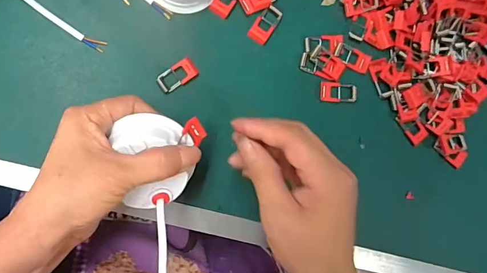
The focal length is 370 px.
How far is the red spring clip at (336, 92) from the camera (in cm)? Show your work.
Endpoints: (319, 91), (357, 94)
Physical span ≈ 3.6 cm
Span in the image = √((357 − 319)² + (94 − 91)²) = 38 px
Depth = focal length × physical span / span in the image = 370 × 3.6 / 38 = 35.1 cm
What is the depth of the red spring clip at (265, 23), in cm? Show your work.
Endpoints: (275, 7), (253, 40)
Physical span ≈ 3.7 cm
Span in the image = √((275 − 253)² + (40 − 7)²) = 40 px
Depth = focal length × physical span / span in the image = 370 × 3.7 / 40 = 34.2 cm
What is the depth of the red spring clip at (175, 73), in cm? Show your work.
Endpoints: (160, 88), (194, 64)
Physical span ≈ 3.7 cm
Span in the image = √((194 − 160)² + (88 − 64)²) = 42 px
Depth = focal length × physical span / span in the image = 370 × 3.7 / 42 = 32.6 cm
